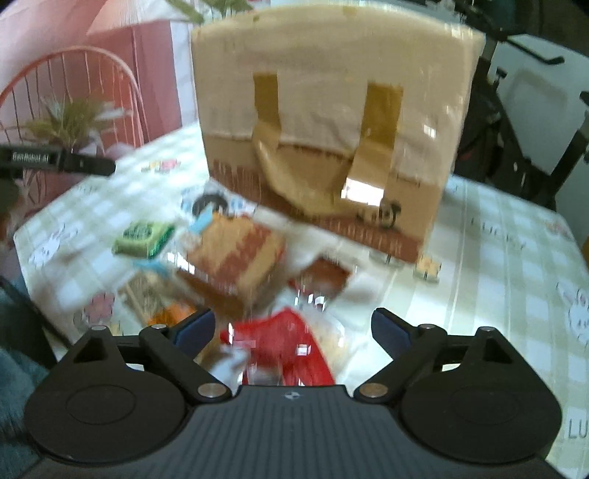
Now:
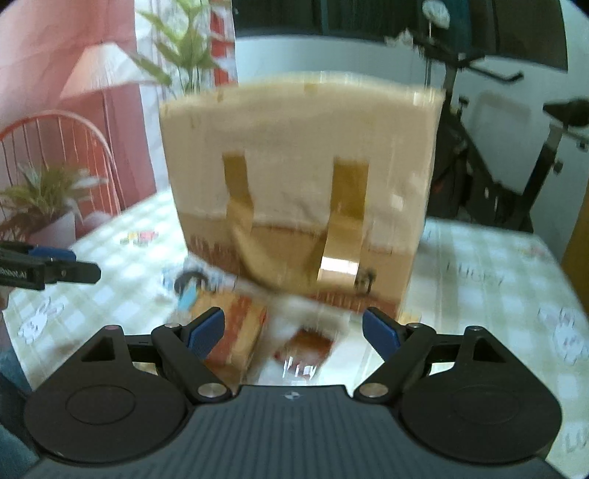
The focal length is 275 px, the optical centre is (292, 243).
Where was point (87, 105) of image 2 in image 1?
[115, 41]
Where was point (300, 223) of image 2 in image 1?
[328, 145]
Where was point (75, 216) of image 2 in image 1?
[97, 147]
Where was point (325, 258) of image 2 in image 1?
[350, 180]
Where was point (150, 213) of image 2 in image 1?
[174, 144]
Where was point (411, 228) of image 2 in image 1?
[441, 161]
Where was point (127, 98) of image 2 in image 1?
[157, 34]
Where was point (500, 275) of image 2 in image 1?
[523, 241]
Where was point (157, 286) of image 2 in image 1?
[175, 208]
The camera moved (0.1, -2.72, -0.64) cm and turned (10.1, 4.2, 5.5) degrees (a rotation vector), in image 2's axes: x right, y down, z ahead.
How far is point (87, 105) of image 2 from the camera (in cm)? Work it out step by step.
In image 1: (115, 41)
Lens distortion: too large to triangulate
Depth by eye ≈ 43.6 cm
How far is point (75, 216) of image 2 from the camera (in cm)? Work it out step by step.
In image 1: (97, 147)
Lens distortion: too large to triangulate
Depth by eye ≈ 49.1 cm
